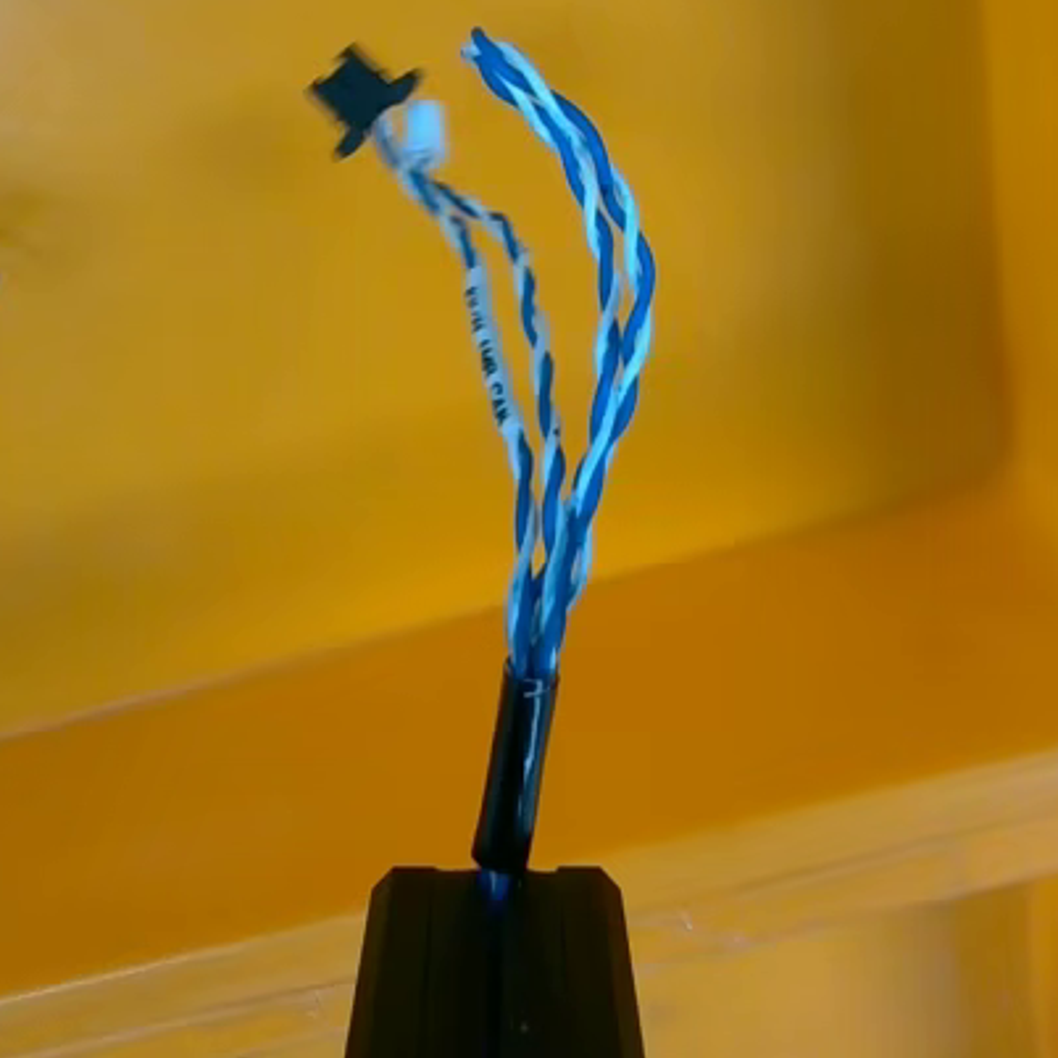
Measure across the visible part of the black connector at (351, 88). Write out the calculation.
Actual size ≈ 1.1 cm
Endpoints: (332, 69), (381, 117)
Apparent size = √((381 − 332)² + (117 − 69)²) = 69 px
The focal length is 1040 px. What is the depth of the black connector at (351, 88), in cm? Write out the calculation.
Depth = focal length × actual size / apparent size = 1040 × 1.1 / 69 = 16.6 cm
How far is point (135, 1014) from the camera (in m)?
0.182
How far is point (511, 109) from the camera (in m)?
0.180
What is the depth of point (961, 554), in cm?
20.7
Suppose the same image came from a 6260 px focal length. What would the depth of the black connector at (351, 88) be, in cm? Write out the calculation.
Depth = focal length × actual size / apparent size = 6260 × 1.1 / 69 = 99.8 cm
